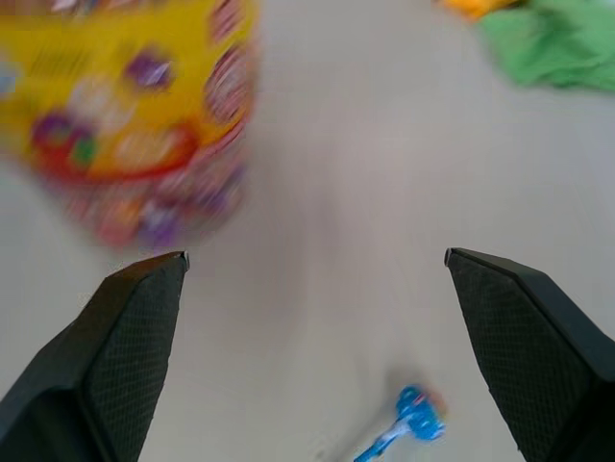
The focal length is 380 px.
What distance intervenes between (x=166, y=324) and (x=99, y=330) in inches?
0.98

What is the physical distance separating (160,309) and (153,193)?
0.419ft

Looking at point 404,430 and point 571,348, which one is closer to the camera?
point 571,348

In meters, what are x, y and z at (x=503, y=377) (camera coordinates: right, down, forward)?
(0.042, 0.031, 0.076)

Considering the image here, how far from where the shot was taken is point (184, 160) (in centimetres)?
18.3

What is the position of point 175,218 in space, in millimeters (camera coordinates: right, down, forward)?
(-72, -6, 221)

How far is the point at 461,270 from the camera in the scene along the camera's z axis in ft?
0.314

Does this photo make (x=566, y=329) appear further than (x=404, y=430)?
No

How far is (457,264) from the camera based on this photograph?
98 mm

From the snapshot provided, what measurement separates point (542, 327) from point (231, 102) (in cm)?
15.2

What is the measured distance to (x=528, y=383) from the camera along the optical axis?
0.068 m

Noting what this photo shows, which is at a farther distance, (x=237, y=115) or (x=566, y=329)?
(x=237, y=115)

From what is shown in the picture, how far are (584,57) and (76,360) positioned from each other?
0.536 m

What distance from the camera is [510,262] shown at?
0.268 ft

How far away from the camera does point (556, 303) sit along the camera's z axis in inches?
2.64

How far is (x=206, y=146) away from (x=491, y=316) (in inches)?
5.76

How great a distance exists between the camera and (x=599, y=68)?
41.6cm

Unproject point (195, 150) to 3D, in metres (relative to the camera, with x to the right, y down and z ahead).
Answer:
(-0.049, -0.037, 0.181)

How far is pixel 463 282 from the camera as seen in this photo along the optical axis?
94 mm

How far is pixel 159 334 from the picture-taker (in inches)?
3.19

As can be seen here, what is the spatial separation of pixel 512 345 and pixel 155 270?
7.5 cm
